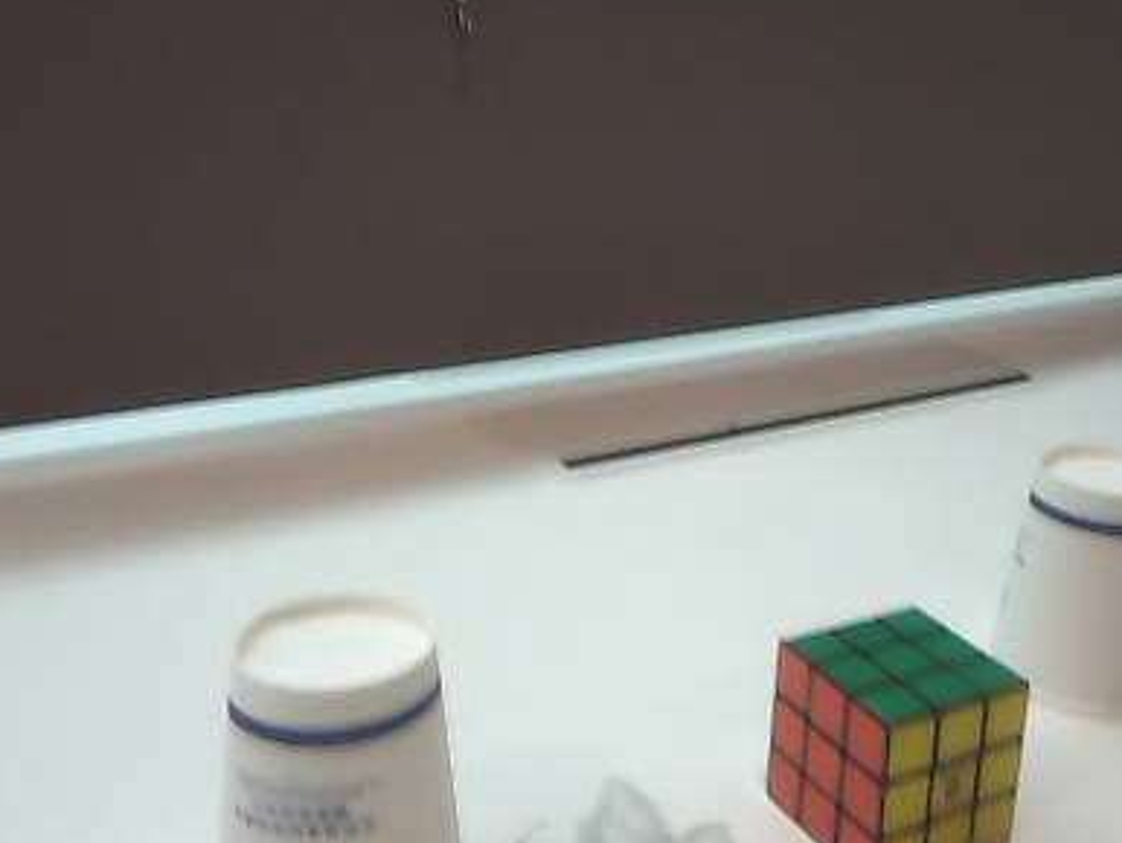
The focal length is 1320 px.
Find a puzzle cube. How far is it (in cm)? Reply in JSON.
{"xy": [899, 722], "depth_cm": 37.9}
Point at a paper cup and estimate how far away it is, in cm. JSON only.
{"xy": [338, 824], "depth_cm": 33.2}
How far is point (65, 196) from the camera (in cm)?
63.0
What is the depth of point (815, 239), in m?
0.911
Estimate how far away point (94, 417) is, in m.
0.671
